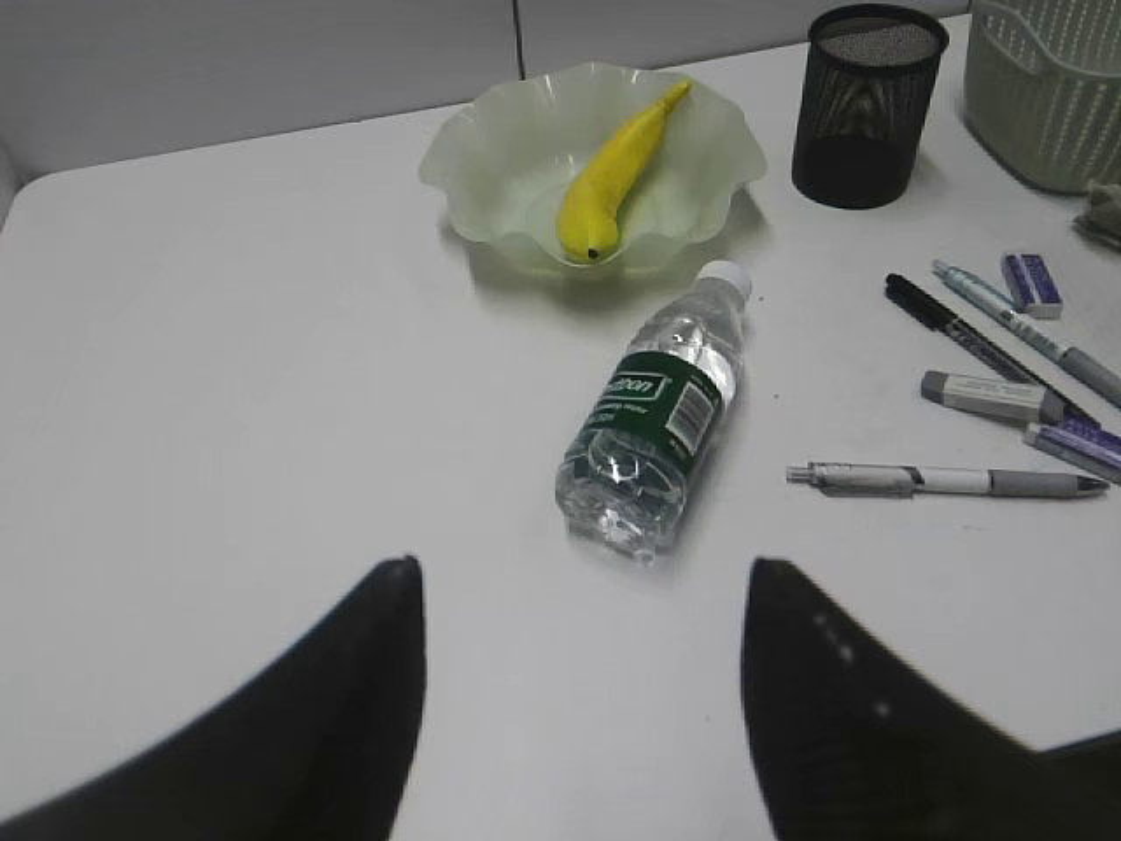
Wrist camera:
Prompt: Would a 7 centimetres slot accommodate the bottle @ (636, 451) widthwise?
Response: yep

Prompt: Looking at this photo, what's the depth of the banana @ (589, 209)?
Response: 0.493 metres

